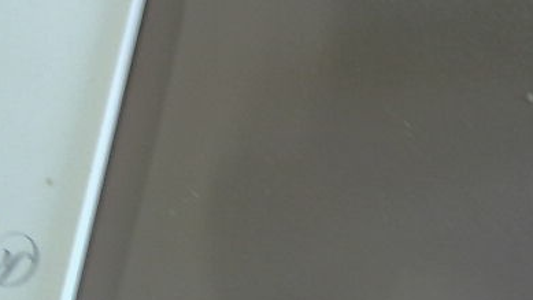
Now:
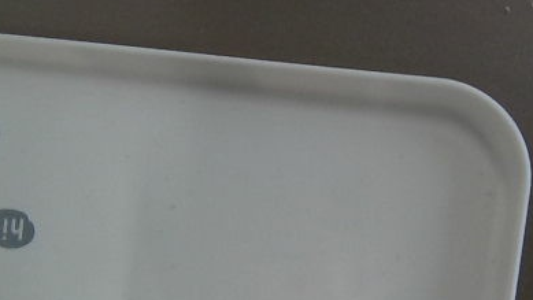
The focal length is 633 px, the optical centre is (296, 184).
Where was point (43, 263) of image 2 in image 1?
out of view
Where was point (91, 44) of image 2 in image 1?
out of view
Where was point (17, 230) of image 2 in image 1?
out of view
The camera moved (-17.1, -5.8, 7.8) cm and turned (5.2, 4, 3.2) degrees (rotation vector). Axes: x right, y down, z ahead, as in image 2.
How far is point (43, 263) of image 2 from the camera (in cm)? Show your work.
In image 1: out of view, so can't triangulate
Depth ≈ 26.1 cm
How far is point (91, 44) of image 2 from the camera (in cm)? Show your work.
In image 1: out of view, so can't triangulate
Depth ≈ 26.8 cm
